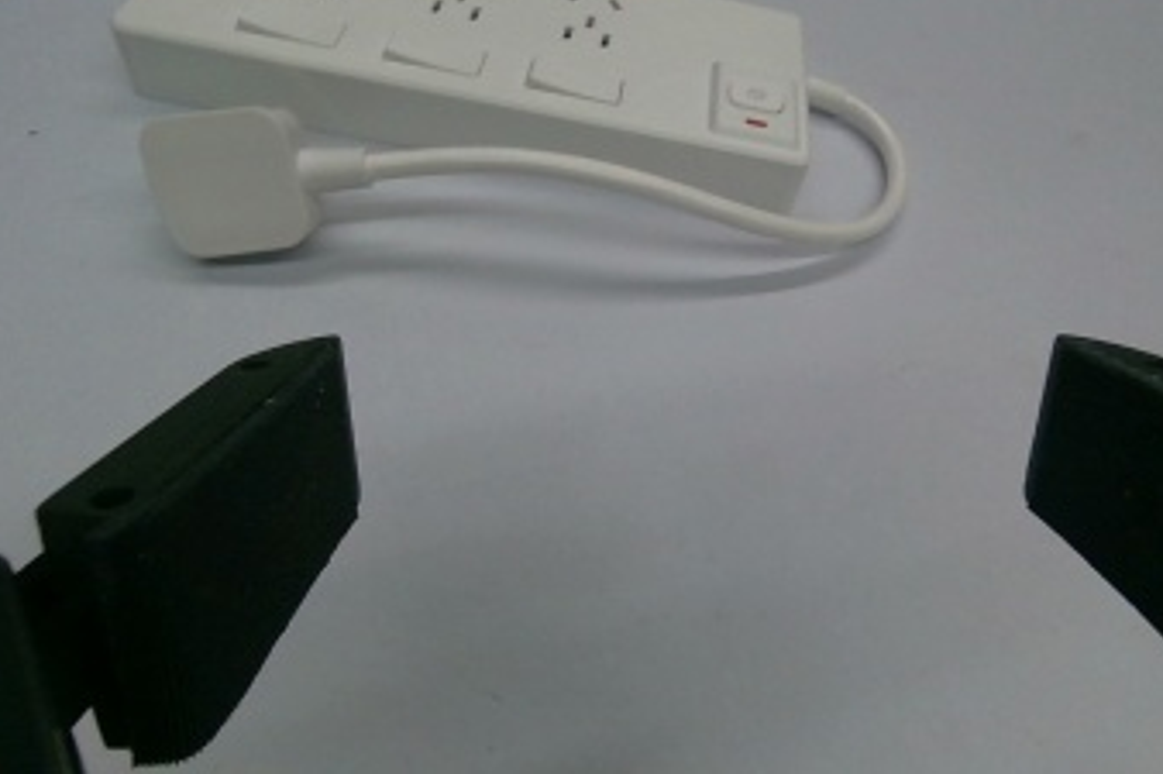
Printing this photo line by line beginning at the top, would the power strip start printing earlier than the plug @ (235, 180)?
yes

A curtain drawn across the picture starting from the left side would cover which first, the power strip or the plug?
the plug

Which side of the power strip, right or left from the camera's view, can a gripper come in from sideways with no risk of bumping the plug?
right

